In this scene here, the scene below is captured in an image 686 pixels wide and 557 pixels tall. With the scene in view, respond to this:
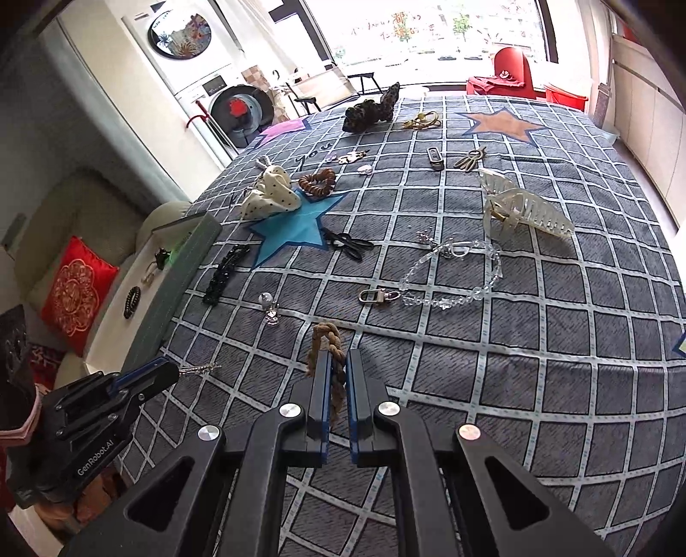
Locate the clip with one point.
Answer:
[198, 369]

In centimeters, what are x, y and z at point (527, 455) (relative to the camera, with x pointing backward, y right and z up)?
(-9.8, 10.8, -9.2)

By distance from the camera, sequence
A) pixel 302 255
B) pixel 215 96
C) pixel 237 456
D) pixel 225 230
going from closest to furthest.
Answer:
pixel 237 456 → pixel 302 255 → pixel 225 230 → pixel 215 96

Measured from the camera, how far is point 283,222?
294mm

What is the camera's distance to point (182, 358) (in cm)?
23.5

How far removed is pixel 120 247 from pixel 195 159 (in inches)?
21.73

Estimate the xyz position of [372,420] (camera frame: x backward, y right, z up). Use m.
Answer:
(-0.077, 0.012, -0.041)

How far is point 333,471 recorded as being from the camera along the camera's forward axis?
0.14 metres

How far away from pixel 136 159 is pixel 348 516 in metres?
1.20

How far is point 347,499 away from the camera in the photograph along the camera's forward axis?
0.12 m

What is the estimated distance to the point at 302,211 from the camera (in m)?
0.29

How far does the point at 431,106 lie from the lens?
363 millimetres

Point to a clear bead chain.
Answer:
[455, 274]

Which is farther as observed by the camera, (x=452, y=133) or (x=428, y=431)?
(x=452, y=133)

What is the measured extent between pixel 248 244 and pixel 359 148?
206mm

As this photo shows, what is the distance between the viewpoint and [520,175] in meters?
0.20

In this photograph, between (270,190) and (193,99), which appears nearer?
(270,190)

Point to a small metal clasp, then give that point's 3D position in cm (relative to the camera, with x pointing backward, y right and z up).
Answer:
(380, 296), at (-19.1, 3.2, -0.2)

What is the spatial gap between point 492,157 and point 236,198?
0.37m

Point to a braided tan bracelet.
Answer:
[327,343]

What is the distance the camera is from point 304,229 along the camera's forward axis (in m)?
0.27
